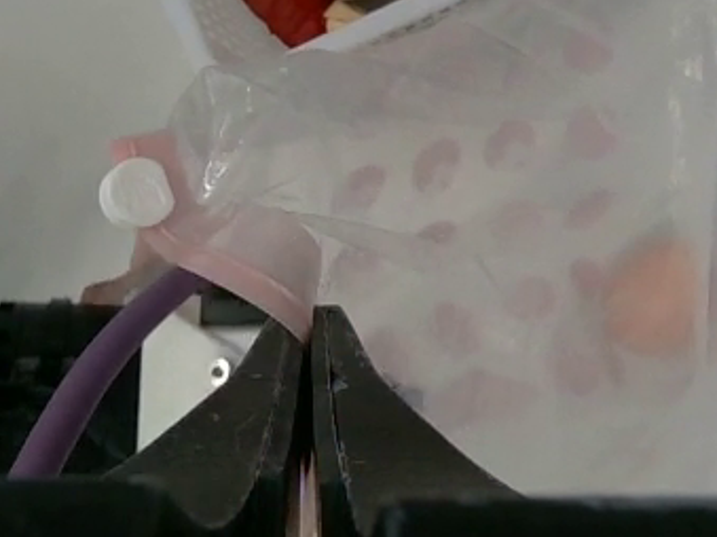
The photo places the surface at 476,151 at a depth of 47 centimeters.
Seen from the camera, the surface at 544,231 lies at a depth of 46 centimeters.
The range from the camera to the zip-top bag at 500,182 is 47 centimeters.
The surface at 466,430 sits 44 centimeters from the camera.
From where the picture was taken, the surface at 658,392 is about 43 centimeters away.
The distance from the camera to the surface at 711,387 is 42 centimeters.
